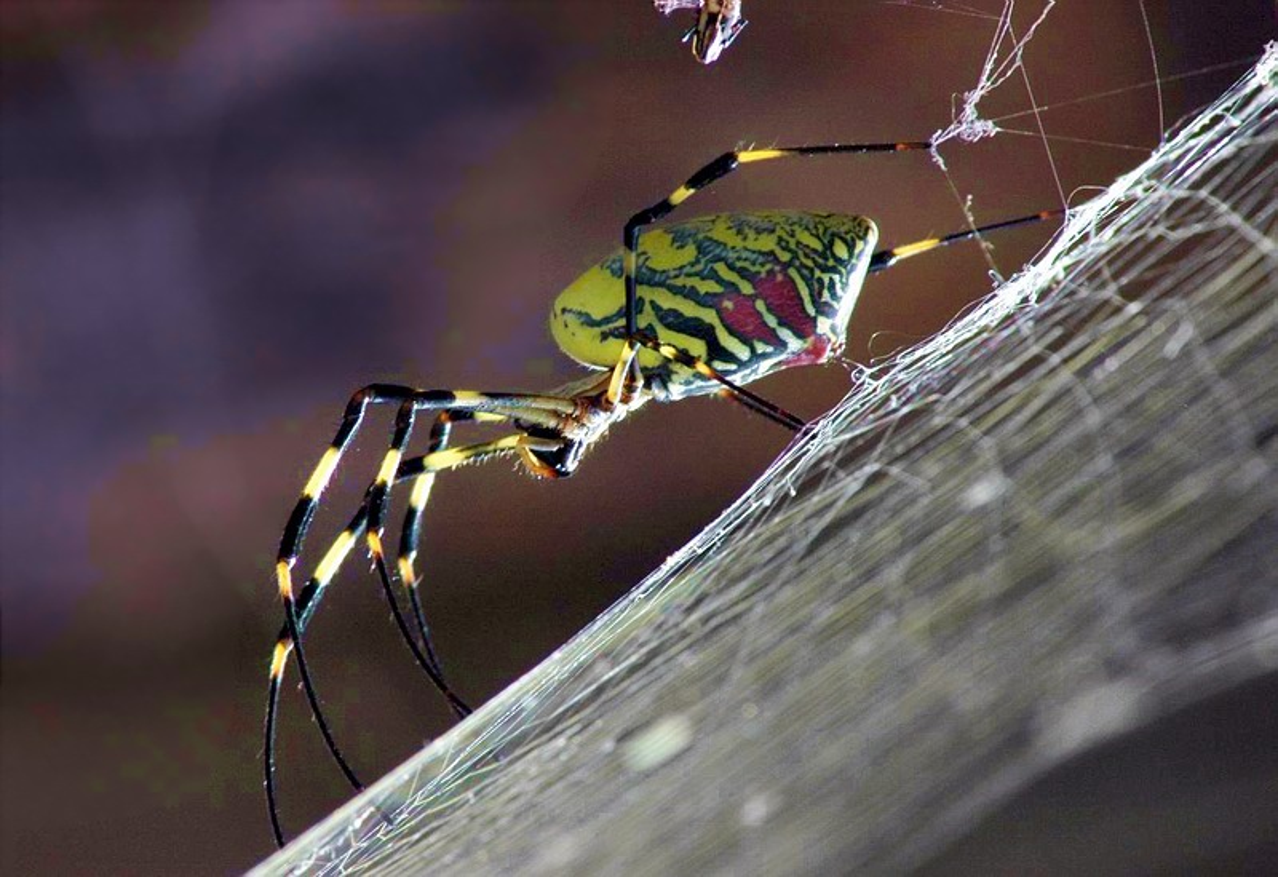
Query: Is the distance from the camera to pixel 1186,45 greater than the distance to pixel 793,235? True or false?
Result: true
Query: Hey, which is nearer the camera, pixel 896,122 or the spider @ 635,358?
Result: spider @ 635,358
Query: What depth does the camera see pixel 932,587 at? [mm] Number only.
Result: 66
